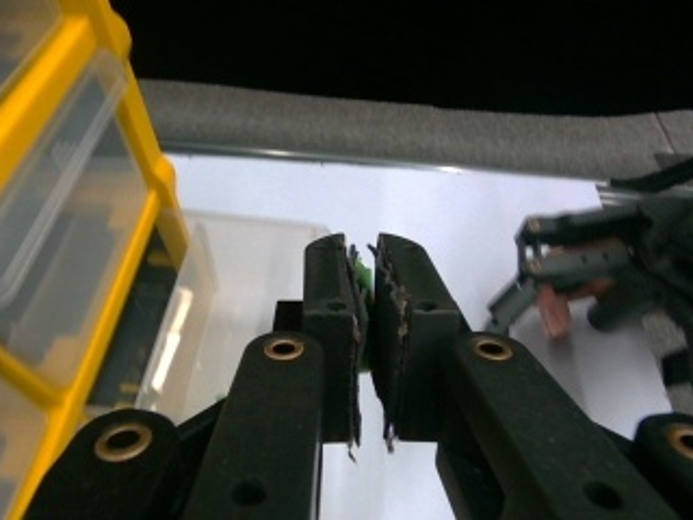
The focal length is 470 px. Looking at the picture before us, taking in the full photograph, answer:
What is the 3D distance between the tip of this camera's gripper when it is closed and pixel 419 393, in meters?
0.038

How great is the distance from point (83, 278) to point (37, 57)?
87mm

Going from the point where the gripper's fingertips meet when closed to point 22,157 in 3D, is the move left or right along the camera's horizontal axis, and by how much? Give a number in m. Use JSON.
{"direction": "left", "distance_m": 0.108}

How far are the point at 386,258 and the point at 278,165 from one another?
361mm

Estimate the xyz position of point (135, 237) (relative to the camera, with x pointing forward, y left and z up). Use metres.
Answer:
(0.236, 0.109, 0.012)

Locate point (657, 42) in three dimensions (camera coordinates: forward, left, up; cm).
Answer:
(119.2, -75.7, 53.2)

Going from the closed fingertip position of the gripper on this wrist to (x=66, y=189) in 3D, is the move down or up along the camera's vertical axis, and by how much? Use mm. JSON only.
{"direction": "up", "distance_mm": 32}

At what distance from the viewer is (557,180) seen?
446 mm

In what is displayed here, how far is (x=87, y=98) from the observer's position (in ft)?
0.571

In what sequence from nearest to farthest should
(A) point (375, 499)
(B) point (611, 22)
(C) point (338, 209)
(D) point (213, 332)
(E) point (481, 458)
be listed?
(E) point (481, 458) → (A) point (375, 499) → (D) point (213, 332) → (C) point (338, 209) → (B) point (611, 22)

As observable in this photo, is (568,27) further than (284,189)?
Yes

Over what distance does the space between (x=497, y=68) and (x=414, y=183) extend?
0.984 metres

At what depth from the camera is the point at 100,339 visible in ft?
0.673

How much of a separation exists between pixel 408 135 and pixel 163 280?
112.8 centimetres

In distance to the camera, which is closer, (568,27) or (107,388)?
(107,388)

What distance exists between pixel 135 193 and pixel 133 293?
11.3 centimetres

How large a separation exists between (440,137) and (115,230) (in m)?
1.238

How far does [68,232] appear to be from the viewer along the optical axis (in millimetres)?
180

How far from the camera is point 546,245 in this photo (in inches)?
10.28

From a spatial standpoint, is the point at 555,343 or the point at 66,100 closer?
the point at 66,100

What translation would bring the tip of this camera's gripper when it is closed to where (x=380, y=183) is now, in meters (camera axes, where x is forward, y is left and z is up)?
(0.319, -0.028, 0.078)

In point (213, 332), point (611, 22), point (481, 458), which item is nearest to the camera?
point (481, 458)

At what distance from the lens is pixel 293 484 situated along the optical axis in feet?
0.161

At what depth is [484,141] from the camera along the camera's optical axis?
135.5 centimetres

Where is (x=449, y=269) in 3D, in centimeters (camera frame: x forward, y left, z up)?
(38.1, -8.1, -0.8)

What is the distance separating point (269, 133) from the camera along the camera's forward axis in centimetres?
131.3

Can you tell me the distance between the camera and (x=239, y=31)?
3.935ft
